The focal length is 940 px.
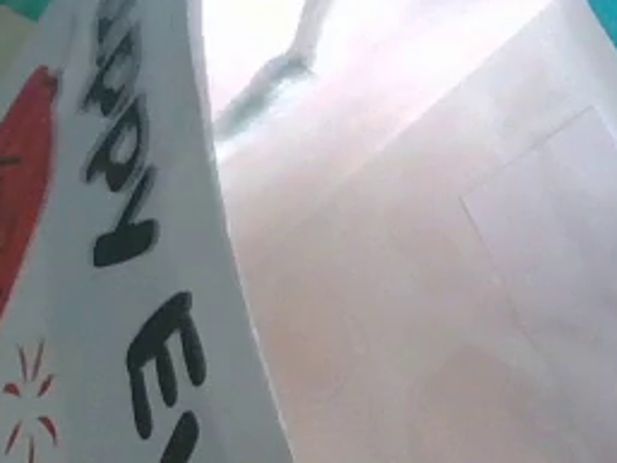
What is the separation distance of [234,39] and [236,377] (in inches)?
3.16

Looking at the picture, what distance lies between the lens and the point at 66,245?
149 millimetres

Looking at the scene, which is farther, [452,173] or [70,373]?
[452,173]

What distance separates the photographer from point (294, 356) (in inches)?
9.61

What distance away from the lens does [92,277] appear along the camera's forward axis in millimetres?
141

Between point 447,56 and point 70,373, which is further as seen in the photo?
point 447,56

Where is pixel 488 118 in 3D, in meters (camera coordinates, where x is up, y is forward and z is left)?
(0.026, 0.221, -0.042)

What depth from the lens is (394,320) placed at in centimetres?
23.7

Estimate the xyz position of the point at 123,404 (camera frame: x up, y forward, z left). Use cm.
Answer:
(-2.4, 13.1, 2.6)

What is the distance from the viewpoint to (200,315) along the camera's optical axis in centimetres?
11.8

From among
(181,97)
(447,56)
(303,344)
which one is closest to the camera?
(181,97)

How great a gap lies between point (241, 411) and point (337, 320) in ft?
0.435

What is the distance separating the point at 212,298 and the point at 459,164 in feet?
0.400

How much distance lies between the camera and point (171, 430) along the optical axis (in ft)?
0.394

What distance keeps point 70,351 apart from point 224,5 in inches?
2.54

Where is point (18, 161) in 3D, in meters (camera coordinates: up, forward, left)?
(0.012, 0.168, 0.051)

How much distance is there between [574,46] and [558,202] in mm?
34

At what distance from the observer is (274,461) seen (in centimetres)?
10.4

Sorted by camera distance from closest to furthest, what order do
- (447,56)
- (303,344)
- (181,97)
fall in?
(181,97) → (447,56) → (303,344)

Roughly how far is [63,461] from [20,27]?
0.394 meters

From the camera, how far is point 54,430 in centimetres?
14.9

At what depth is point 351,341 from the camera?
0.242 meters

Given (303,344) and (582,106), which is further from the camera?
(303,344)
